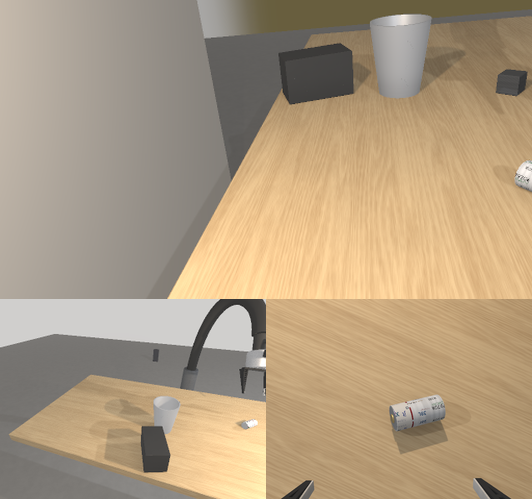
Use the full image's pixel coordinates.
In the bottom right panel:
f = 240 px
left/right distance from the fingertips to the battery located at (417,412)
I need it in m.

My estimate is 0.023m to the right.

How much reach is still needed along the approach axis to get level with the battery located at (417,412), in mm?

About 96mm along the axis.

